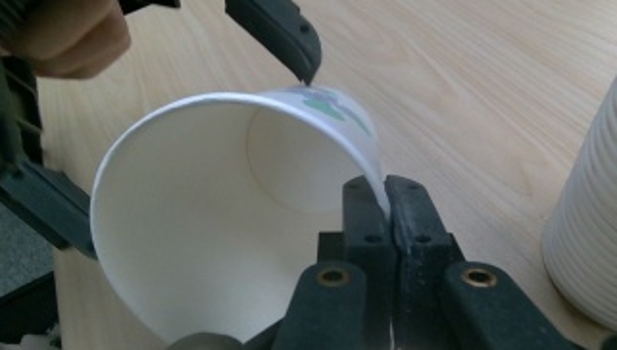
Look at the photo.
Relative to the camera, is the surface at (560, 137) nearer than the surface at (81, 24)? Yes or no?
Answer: No
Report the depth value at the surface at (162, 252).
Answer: 101 millimeters
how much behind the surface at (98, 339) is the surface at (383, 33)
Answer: 111 millimeters
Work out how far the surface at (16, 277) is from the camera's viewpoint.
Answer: 1254 millimeters
